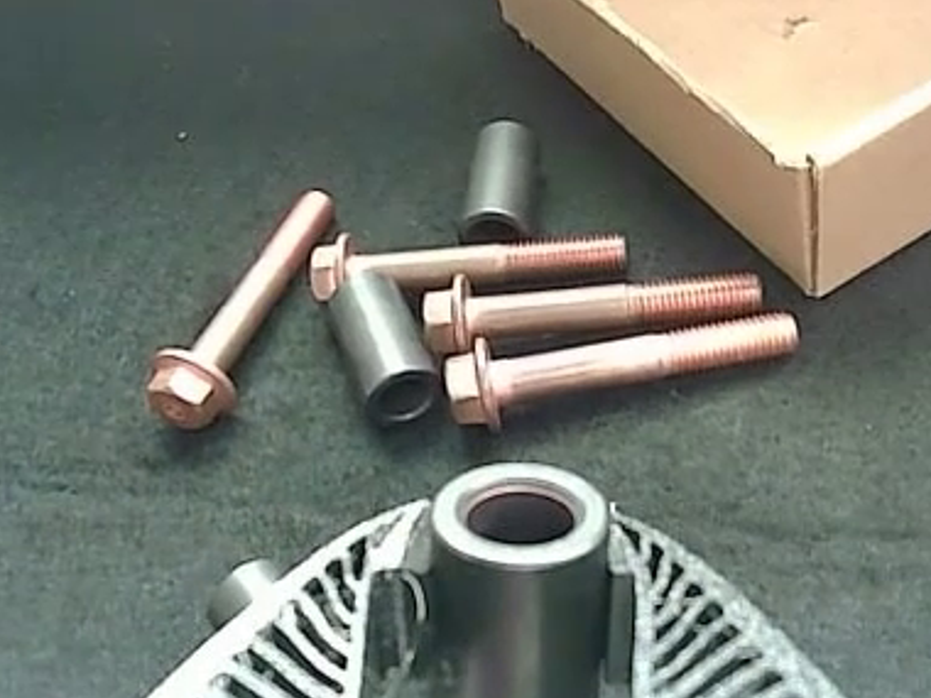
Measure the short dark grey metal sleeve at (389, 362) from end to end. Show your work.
Actual span ~ 3.7 cm
Edges: (352, 273), (413, 418)
Apparent span = sqrt((413 - 352)**2 + (418 - 273)**2) = 157 px
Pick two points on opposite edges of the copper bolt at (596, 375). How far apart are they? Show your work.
Actual span ~ 7.0 cm
Edges: (446, 388), (759, 361)
Apparent span = sqrt((759 - 446)**2 + (388 - 361)**2) = 314 px
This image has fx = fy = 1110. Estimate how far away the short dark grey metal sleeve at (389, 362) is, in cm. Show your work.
Distance from the camera = focal length * actual span / apparent span = 1110 * 3.7 / 157 = 26.2 cm
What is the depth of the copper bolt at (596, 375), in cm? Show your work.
Distance from the camera = focal length * actual span / apparent span = 1110 * 7.0 / 314 = 24.7 cm
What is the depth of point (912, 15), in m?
0.31
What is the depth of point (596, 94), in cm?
30.8
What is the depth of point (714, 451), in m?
0.24
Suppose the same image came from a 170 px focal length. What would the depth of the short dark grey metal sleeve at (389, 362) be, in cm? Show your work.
Distance from the camera = focal length * actual span / apparent span = 170 * 3.7 / 157 = 4.0 cm
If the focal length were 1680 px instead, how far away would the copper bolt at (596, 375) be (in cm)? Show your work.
Distance from the camera = focal length * actual span / apparent span = 1680 * 7.0 / 314 = 37.5 cm
